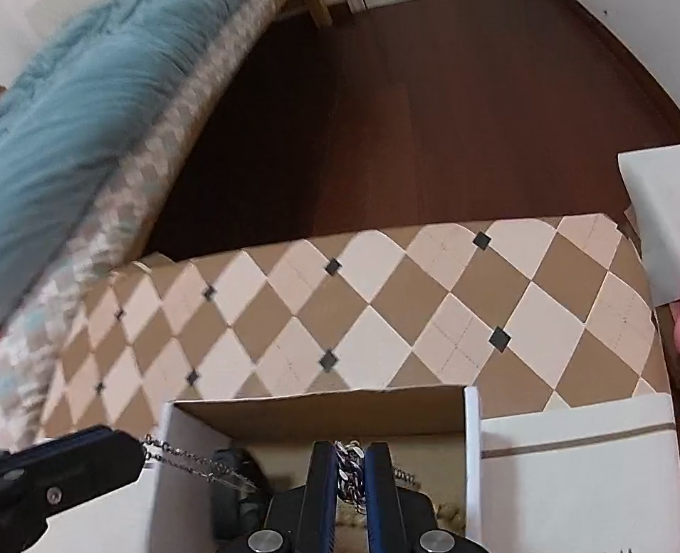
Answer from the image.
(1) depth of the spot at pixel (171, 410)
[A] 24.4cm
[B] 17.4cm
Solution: A
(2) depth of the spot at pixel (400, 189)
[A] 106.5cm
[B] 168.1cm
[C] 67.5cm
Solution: A
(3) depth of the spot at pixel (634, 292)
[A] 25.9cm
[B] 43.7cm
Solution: A
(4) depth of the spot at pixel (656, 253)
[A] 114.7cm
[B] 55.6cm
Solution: B
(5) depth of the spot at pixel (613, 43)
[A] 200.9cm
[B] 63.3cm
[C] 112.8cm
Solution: C
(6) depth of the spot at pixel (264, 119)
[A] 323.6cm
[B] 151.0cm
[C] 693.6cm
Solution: B
